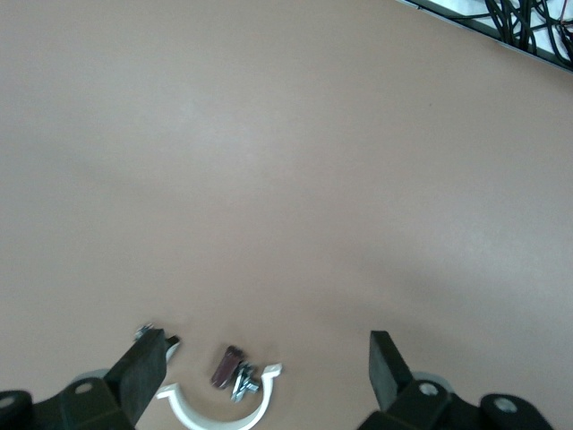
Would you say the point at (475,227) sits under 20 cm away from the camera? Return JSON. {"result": false}
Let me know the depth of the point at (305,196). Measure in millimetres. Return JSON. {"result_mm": 525}
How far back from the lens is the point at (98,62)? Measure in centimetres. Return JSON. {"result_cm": 52.9}
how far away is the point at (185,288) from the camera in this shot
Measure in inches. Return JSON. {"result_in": 21.6}
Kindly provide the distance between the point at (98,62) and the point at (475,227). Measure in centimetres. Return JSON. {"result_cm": 62.4}
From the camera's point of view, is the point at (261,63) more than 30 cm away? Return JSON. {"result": true}
